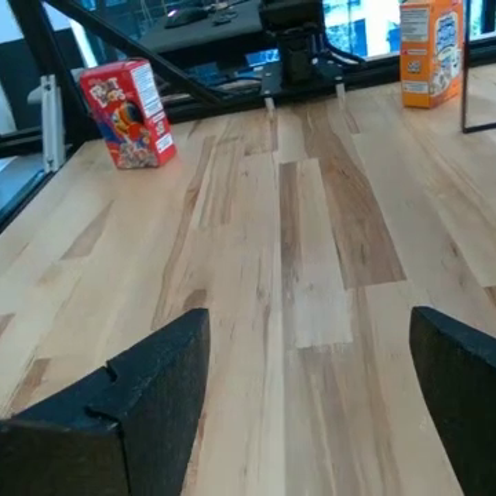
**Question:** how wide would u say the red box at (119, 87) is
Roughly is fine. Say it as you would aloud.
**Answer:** nine centimetres

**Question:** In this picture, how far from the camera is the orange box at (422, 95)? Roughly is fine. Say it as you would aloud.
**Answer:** fifty-six centimetres

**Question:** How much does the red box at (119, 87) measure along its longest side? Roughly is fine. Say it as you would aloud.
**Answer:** twelve centimetres

